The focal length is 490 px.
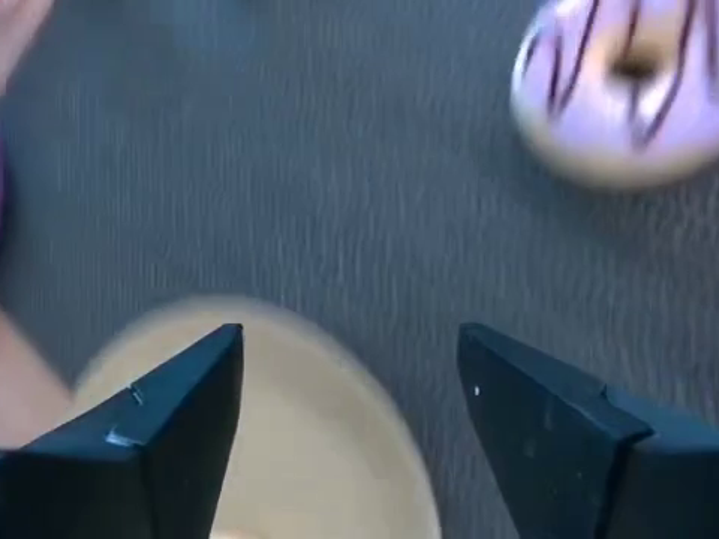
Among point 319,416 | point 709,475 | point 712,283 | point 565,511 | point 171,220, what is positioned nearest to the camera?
point 709,475

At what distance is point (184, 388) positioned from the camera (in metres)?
0.070

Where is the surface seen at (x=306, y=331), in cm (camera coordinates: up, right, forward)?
(-3.0, -2.6, 23.0)

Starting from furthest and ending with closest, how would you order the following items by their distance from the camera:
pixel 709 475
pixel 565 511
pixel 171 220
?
1. pixel 171 220
2. pixel 565 511
3. pixel 709 475

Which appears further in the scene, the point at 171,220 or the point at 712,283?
the point at 171,220

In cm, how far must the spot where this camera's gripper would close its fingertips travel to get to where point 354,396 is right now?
11.4

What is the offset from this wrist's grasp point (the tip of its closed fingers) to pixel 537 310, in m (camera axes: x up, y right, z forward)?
(0.002, 0.071, 0.094)

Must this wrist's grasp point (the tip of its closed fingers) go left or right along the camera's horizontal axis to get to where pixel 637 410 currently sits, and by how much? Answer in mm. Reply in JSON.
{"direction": "right", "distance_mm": 38}

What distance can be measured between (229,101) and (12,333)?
20.2cm

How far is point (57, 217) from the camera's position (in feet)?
0.943

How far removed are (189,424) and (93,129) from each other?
0.284m

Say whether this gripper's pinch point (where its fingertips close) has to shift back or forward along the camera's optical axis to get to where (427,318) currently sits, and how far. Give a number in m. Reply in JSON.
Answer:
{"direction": "forward", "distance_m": 0.105}

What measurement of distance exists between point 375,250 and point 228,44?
0.490ft

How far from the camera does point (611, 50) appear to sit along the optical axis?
193 mm

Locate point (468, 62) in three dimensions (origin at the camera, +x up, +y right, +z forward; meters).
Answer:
(0.093, 0.048, 0.223)

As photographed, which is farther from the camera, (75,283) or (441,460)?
(75,283)

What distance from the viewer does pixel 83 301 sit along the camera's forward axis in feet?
0.895

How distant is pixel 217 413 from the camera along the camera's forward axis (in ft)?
0.267

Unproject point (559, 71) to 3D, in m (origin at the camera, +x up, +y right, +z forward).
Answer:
(0.078, 0.078, 0.197)

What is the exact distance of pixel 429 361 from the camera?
0.698 feet

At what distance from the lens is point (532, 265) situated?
20.6 centimetres

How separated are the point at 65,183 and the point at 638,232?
0.309 m

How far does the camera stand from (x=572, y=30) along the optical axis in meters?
0.197

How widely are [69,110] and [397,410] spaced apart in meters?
0.276

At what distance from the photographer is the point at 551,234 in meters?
0.205

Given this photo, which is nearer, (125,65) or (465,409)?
(465,409)

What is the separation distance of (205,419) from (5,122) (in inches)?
13.84
